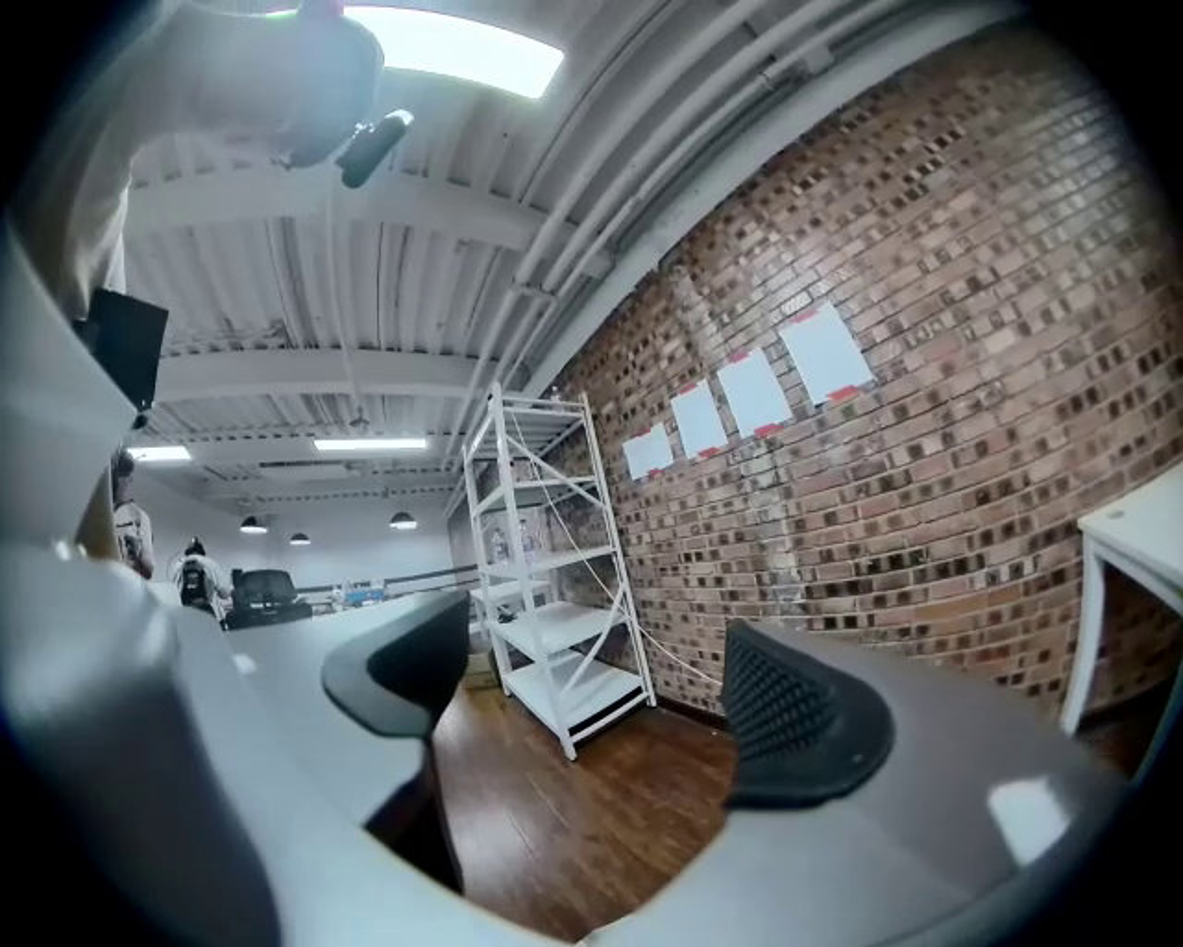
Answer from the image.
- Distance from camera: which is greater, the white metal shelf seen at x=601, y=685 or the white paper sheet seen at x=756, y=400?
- the white metal shelf
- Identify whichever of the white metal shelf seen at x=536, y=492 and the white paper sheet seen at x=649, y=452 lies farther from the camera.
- the white metal shelf
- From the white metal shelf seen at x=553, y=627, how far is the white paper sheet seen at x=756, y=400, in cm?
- around 156.1 cm
